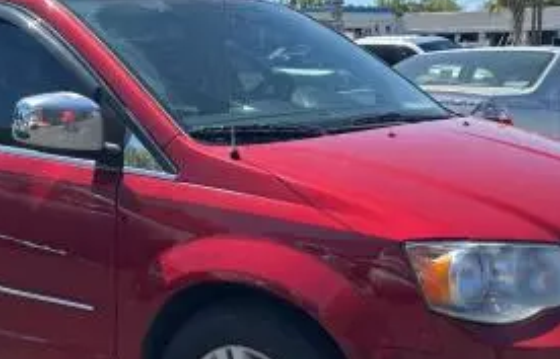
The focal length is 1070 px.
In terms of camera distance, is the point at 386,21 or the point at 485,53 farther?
the point at 386,21

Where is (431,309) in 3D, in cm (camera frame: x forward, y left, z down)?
(297, -42, 36)

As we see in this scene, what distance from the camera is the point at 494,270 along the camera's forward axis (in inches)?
118

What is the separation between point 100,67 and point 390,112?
1190 millimetres

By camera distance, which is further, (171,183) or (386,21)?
(386,21)

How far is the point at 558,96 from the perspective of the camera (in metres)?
9.05

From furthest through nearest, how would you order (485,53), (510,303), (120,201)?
(485,53) > (120,201) > (510,303)

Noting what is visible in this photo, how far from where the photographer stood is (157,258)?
3423mm

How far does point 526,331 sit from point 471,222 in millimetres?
350

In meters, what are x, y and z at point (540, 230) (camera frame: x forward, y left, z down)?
(3.10, -0.75, 0.15)

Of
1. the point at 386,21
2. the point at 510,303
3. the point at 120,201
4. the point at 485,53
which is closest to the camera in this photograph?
the point at 510,303

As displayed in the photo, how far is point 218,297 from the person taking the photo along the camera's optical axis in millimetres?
3349

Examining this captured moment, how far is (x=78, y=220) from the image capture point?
3.63 meters

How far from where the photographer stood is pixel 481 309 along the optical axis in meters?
2.96

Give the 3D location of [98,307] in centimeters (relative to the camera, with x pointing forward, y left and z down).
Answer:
(360, 62, 44)

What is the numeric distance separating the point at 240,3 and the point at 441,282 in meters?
2.20

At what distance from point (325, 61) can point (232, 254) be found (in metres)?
1.57

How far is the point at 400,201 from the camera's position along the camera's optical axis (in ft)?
10.4

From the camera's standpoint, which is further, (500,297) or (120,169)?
(120,169)

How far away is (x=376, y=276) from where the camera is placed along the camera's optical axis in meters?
3.02

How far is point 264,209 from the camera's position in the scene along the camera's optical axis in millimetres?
3238

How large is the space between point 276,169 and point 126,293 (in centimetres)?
67

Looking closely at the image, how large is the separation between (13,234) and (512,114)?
5875mm
